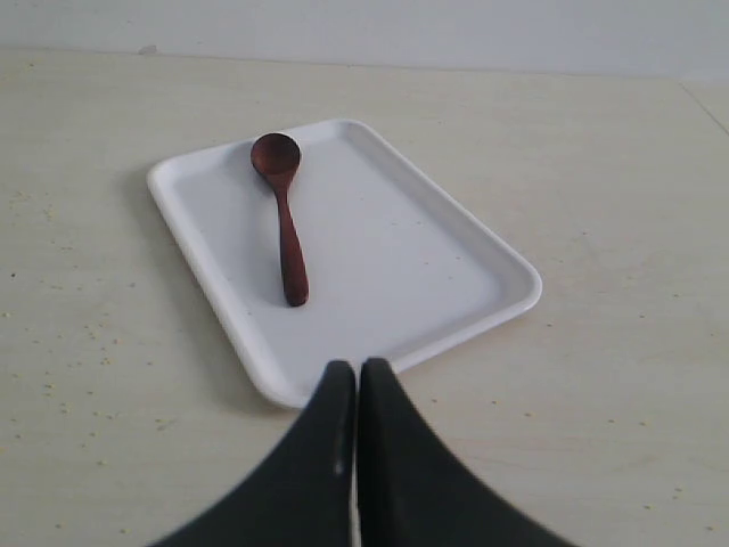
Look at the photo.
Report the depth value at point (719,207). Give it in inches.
17.9
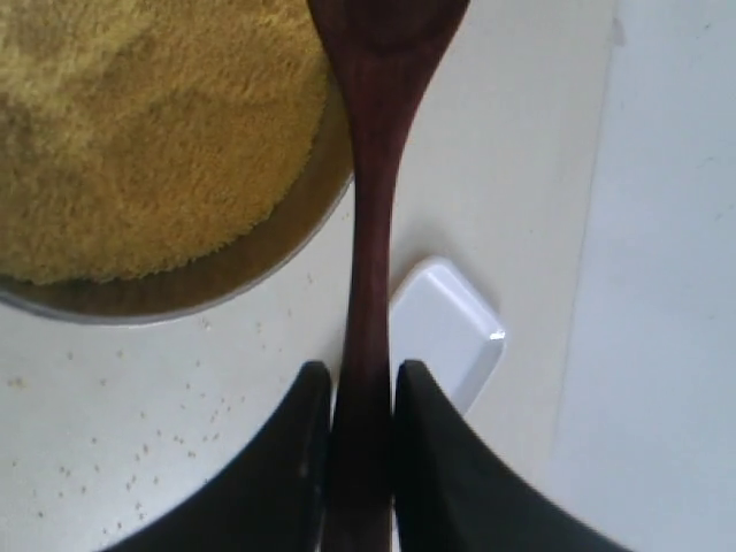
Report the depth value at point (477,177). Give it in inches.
14.7
